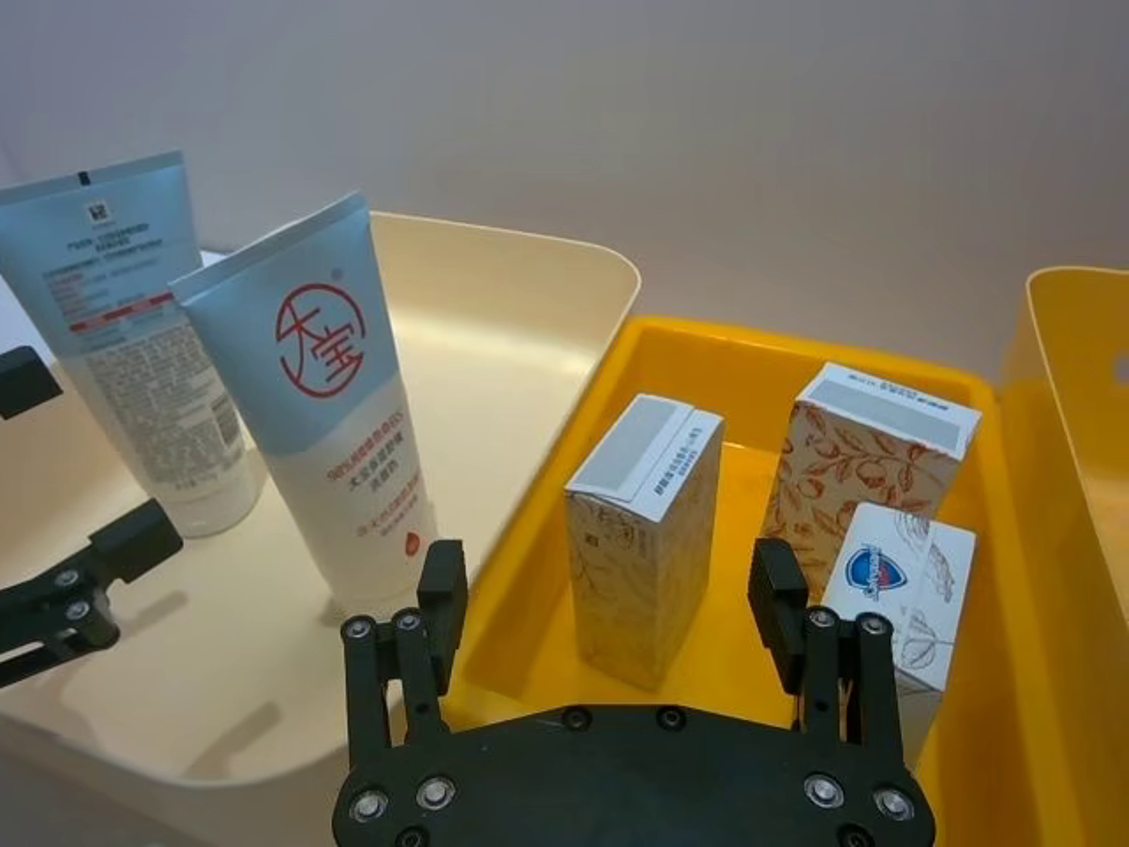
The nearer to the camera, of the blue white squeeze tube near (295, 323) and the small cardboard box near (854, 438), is the blue white squeeze tube.
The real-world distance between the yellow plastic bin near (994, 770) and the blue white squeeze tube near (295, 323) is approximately 0.26 m.
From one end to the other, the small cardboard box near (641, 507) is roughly 0.11 m.
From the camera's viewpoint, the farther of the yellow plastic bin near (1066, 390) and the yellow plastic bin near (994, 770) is the yellow plastic bin near (1066, 390).
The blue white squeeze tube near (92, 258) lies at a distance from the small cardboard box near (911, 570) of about 0.31 m.
